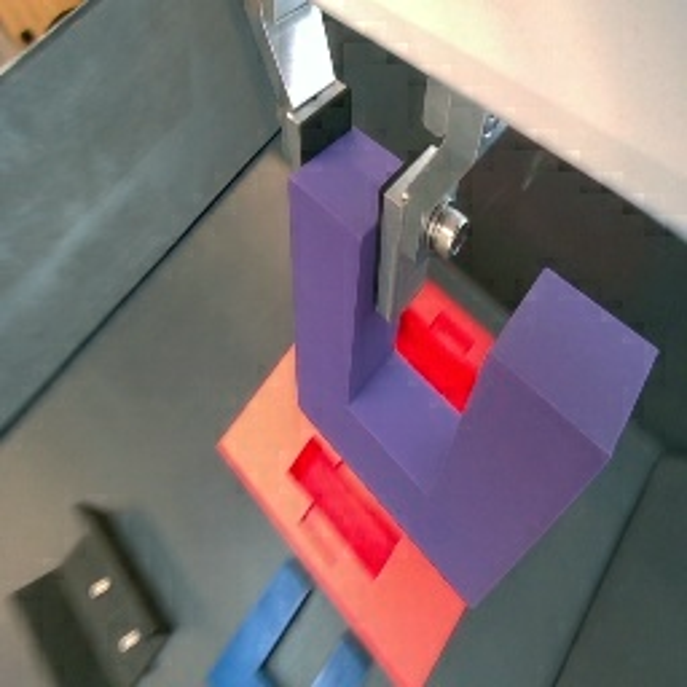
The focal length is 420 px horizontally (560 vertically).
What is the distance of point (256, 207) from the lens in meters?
0.545

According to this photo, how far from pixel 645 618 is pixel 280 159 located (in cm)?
53.5

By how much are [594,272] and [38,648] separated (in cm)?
55.5

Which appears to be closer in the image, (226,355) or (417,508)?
(417,508)

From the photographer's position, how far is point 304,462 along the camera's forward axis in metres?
0.399

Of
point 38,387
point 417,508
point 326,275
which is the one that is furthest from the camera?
point 38,387

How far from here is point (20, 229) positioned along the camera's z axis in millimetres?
458

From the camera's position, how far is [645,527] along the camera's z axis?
377 mm

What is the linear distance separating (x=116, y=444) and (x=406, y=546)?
0.320 meters

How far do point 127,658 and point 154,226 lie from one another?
35.7cm

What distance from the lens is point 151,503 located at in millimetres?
431

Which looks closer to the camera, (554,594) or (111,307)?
(554,594)

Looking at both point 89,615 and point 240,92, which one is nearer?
point 89,615

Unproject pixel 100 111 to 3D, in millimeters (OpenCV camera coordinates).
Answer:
(-274, -203, 483)

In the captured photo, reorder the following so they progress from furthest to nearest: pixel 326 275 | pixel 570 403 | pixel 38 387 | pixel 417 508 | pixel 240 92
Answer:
pixel 240 92 > pixel 38 387 > pixel 417 508 > pixel 326 275 > pixel 570 403

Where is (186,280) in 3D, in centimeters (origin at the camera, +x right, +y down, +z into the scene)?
(-18.5, -5.8, 51.7)

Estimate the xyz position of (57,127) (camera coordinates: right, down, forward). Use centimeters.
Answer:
(-31.3, -18.2, 46.7)

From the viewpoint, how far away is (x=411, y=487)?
0.512 feet

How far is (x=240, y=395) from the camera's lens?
0.463m

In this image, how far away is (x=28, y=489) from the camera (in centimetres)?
44.6

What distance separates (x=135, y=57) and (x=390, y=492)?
51.5cm

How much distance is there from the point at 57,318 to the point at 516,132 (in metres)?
0.511

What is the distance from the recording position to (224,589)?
0.400 m
